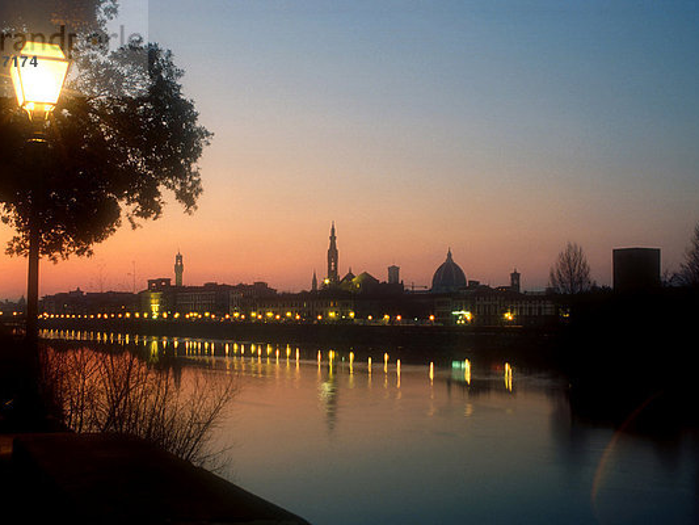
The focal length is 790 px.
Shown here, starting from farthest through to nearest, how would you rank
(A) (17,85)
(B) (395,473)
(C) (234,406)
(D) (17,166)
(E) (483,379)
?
1. (E) (483,379)
2. (C) (234,406)
3. (B) (395,473)
4. (D) (17,166)
5. (A) (17,85)

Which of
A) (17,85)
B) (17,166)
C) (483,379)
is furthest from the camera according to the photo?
(483,379)

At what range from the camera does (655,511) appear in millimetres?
17018

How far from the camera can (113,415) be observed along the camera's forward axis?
11.9m

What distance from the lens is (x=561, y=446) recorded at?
81.2 ft

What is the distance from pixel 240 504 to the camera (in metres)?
3.25

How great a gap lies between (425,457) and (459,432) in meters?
4.57

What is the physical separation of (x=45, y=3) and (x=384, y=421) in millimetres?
19314

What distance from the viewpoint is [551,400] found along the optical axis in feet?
117

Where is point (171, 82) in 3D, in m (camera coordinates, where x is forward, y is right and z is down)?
(15.47, -3.49, -3.53)

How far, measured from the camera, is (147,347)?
244 ft

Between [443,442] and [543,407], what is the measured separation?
10.3 metres

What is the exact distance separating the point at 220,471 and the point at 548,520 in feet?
24.1

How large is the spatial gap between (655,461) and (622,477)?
2792 mm

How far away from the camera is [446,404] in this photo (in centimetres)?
3334

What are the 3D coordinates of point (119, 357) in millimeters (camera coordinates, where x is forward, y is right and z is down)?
(17088, -4971, 2060)

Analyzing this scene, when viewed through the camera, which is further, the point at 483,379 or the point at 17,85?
the point at 483,379

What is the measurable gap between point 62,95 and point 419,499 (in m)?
11.4

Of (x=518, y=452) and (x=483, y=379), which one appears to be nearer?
(x=518, y=452)

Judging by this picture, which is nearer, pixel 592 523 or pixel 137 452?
pixel 137 452

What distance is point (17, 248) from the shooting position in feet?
57.4

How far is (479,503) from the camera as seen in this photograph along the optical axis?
1769 cm

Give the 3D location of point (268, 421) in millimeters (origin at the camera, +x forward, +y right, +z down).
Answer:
(27464, -2827, 5540)
